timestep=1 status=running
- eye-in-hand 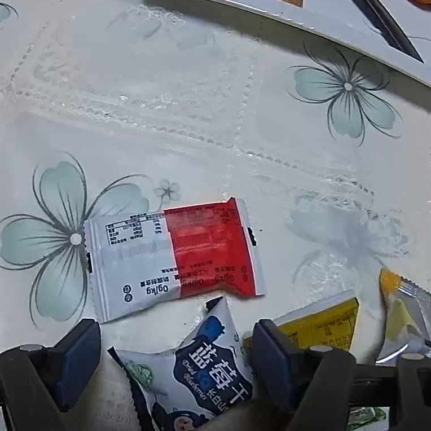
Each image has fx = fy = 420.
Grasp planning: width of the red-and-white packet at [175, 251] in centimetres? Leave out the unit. 4.0
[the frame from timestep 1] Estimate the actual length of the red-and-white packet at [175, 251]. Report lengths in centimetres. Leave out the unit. 7.7
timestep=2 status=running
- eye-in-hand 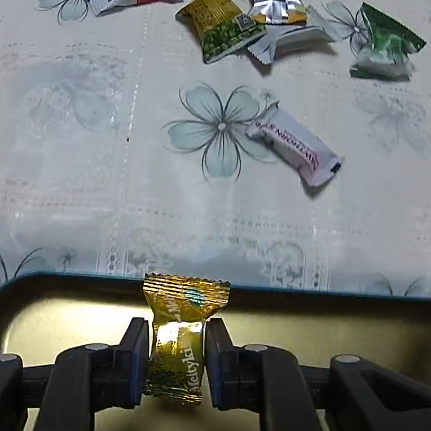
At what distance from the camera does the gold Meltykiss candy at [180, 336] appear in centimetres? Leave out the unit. 15.4
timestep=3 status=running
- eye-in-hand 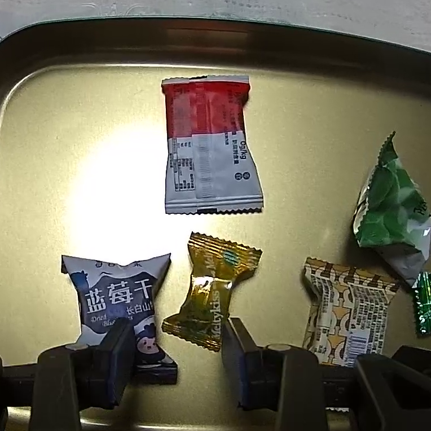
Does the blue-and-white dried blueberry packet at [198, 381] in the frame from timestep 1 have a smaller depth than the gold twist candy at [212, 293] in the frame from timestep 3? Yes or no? Yes.
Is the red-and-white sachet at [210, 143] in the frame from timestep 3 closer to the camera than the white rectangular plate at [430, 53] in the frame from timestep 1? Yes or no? Yes.
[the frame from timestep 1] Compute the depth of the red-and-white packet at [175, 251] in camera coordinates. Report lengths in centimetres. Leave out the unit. 18.4
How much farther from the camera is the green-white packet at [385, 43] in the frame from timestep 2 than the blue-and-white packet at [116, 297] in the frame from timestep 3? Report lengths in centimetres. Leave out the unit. 12.2
